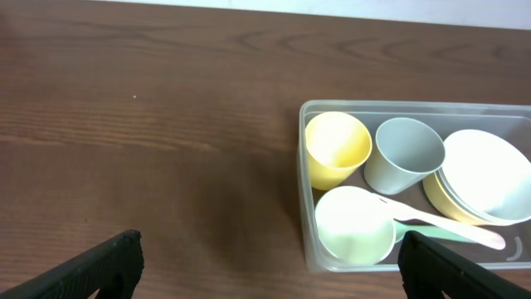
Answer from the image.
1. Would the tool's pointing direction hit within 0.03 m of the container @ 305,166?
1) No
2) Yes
1
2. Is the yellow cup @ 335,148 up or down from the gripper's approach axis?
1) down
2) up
1
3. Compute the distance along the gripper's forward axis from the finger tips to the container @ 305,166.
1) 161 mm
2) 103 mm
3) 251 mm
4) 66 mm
1
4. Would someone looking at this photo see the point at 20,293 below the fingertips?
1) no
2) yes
2
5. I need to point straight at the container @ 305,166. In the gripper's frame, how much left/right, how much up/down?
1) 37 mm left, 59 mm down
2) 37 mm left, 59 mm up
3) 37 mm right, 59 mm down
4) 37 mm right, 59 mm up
3
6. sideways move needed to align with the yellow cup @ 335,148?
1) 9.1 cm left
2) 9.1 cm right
2
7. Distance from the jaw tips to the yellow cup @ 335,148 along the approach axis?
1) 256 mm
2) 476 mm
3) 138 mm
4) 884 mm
1
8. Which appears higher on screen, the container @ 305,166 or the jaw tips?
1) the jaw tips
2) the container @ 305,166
2
